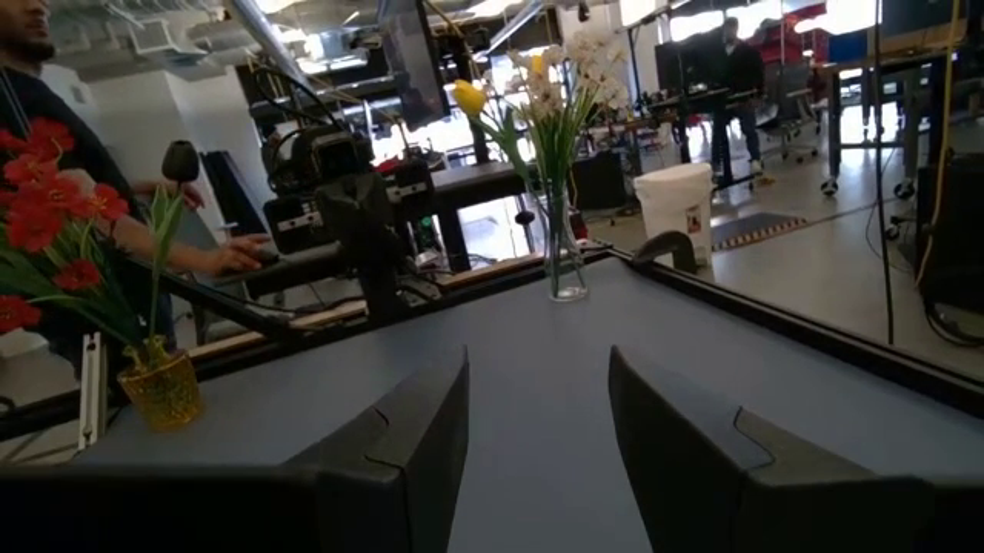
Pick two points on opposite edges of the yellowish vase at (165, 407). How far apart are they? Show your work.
Physical size ≈ 7.0 cm
Edge pixels: (155, 371), (172, 428)
Size in the image = √((172 − 155)² + (428 − 371)²) = 59 px
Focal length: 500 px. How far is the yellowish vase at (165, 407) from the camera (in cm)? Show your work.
Depth = focal length × physical size / size in the image = 500 × 7.0 / 59 = 59.3 cm
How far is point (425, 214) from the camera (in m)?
0.61
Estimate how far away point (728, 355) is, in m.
0.46
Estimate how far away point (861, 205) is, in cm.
352.2
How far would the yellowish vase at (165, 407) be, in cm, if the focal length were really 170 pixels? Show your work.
Depth = focal length × physical size / size in the image = 170 × 7.0 / 59 = 20.2 cm
